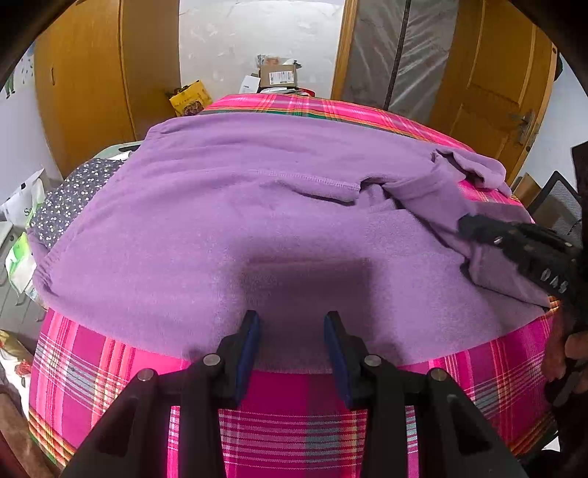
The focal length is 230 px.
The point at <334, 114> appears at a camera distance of 39.7 centimeters.
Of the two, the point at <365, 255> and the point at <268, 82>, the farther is the point at <268, 82>.
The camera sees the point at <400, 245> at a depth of 16.8 centimeters.
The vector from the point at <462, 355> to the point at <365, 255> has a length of 11.1 centimeters.
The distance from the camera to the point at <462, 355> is 12.0 centimeters.
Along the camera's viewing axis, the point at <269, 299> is 13.6 centimeters out.
